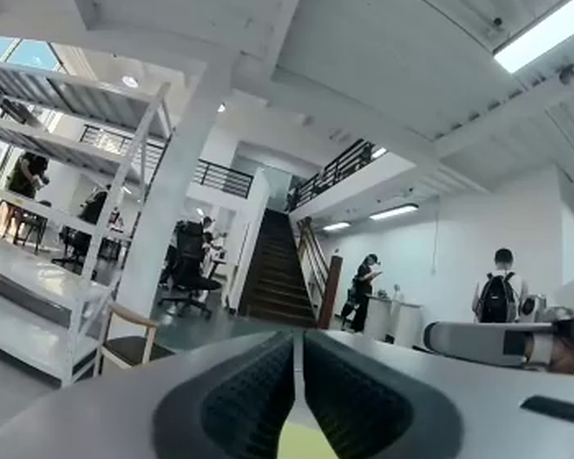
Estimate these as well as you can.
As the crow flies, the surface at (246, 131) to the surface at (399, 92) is 16.8 feet.
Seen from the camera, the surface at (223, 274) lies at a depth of 13.9 feet.
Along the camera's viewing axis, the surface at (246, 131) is 21.1 feet out.
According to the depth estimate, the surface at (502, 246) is 8.5 feet from the camera.
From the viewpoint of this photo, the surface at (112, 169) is 5.1 feet away.
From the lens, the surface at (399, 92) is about 6.6 feet away.
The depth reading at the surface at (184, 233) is 10.1 feet.
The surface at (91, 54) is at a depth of 13.9 feet.
